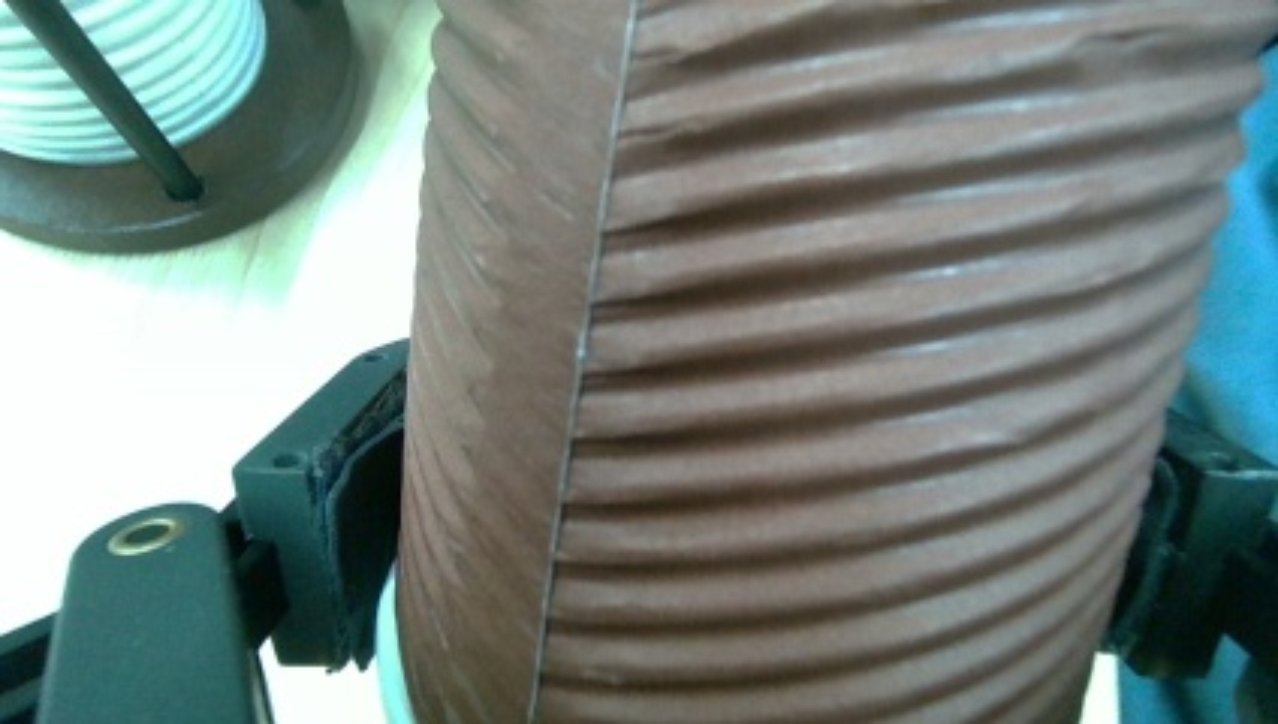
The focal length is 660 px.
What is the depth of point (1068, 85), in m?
0.04
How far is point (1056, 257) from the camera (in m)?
0.05
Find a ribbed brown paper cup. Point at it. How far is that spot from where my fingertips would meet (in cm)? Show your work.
Where the fingertips would meet: at (697, 373), depth: about 11.2 cm
Ribbed brown paper cup: at (842, 393), depth: about 4.7 cm
Ahead = object depth - fingertip depth = 4.7 - 11.2 = -6.5 cm
Right of the fingertips: about 0.5 cm
Down from the fingertips: about 0.0 cm
Total distance = sqrt(ahead^2 + right^2 + down^2) = sqrt((-6.5)^2 + 0.5^2 + 0.0^2) = 6.5 cm
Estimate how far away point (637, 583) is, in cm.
5.1
